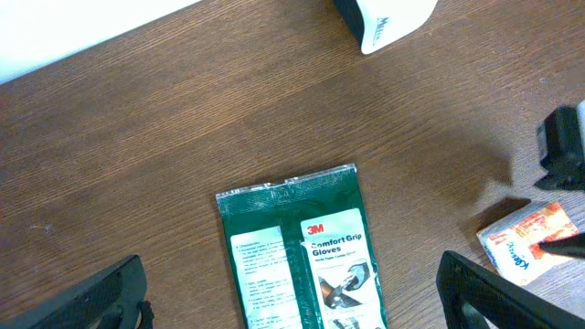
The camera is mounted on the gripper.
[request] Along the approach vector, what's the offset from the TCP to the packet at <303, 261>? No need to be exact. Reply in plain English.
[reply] The fingertips would draw level with the packet at <303, 261> after a forward move of 144 mm.
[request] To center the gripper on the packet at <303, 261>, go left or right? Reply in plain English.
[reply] Relative to my fingers, the packet at <303, 261> is on my right.
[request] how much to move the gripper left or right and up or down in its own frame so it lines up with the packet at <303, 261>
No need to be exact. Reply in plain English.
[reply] In the gripper frame, pointing the fingers straight at the packet at <303, 261> calls for a shift of 10 mm to the right and 136 mm down.
